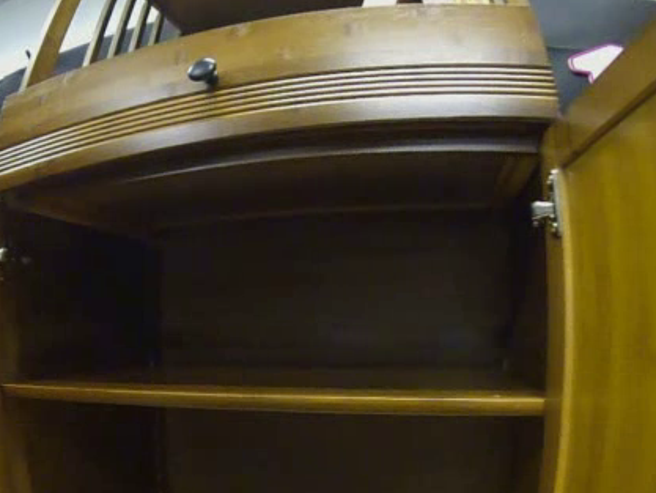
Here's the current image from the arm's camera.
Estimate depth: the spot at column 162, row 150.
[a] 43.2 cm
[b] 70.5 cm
[a]

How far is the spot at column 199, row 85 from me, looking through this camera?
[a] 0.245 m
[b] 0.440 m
[b]

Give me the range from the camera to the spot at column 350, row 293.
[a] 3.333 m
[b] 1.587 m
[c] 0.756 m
[c]

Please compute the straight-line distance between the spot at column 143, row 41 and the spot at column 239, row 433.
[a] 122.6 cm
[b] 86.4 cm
[b]

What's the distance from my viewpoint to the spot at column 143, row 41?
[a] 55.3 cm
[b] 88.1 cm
[b]

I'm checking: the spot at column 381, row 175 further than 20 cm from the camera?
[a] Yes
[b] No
[a]

